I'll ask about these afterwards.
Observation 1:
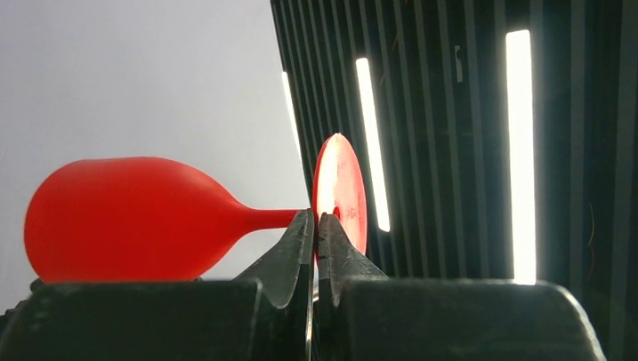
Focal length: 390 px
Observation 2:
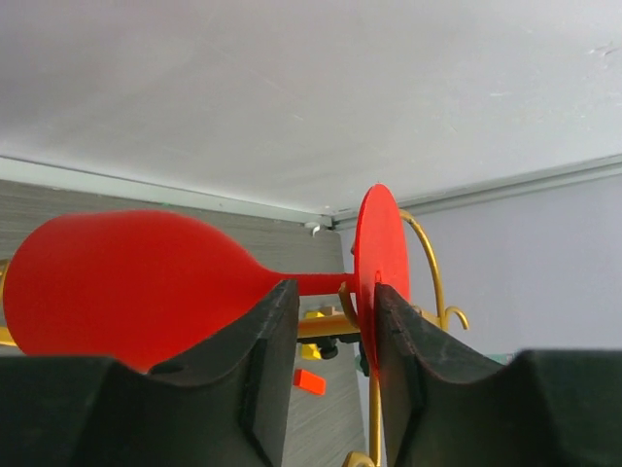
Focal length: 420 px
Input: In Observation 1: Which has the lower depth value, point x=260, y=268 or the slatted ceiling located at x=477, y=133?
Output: point x=260, y=268
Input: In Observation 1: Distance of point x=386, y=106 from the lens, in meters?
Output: 2.34 m
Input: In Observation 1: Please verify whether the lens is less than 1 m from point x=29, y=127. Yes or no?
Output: yes
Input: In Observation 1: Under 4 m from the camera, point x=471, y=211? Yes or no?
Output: yes
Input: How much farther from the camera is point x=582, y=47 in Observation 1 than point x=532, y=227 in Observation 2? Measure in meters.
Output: 0.63 m
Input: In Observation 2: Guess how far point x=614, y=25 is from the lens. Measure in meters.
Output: 0.29 m
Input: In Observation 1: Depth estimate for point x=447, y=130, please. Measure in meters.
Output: 2.01 m
